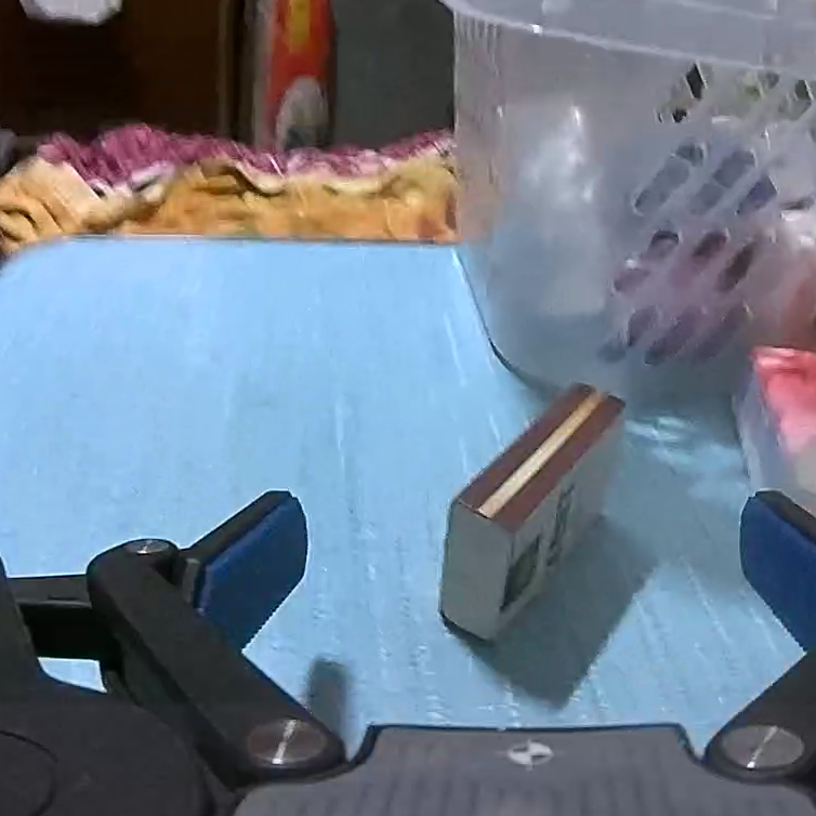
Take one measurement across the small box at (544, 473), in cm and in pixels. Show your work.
Physical size: about 6.6 cm
Edges: (443, 619), (601, 393)
Size in pixels = sqrt((601 - 443)^2 + (619 - 393)^2) = 276 px
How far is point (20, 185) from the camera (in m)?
0.980
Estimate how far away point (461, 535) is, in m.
0.161
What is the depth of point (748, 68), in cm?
19.7
